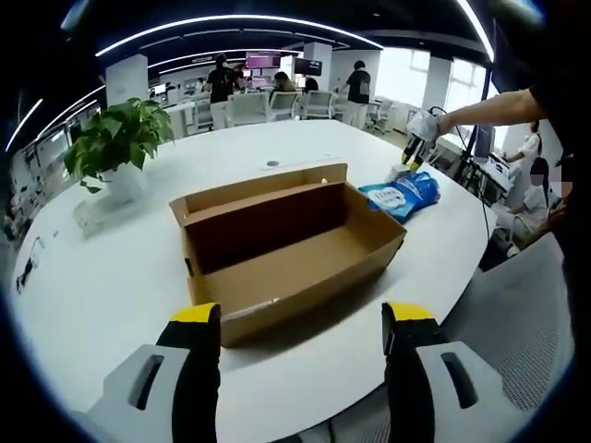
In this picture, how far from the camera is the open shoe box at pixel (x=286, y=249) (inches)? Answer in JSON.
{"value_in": 13.1}
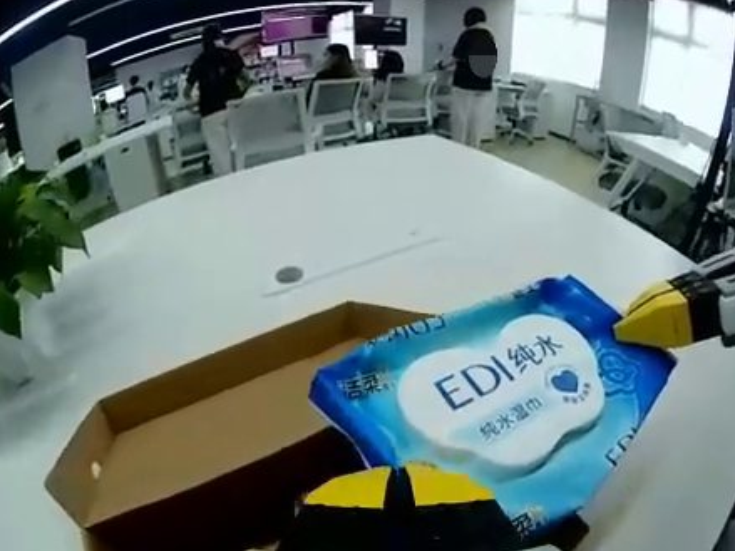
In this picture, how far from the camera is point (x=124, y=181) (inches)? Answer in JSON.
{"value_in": 91.6}
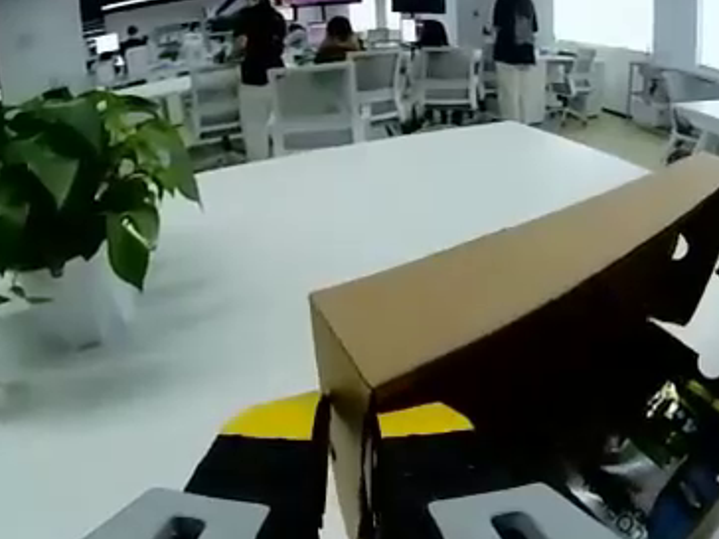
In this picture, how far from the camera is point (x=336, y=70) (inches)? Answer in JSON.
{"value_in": 78.9}
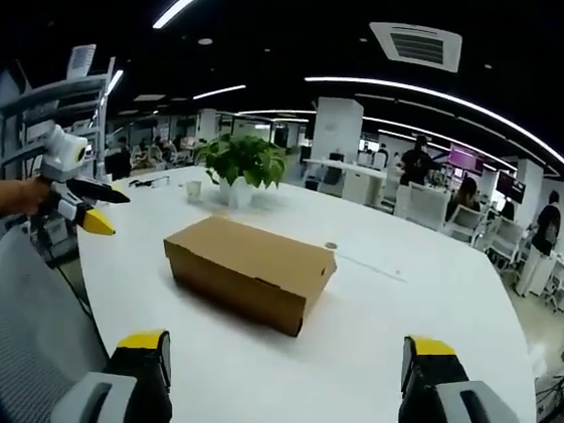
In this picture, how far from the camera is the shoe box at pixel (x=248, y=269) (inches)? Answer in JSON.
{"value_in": 12.1}
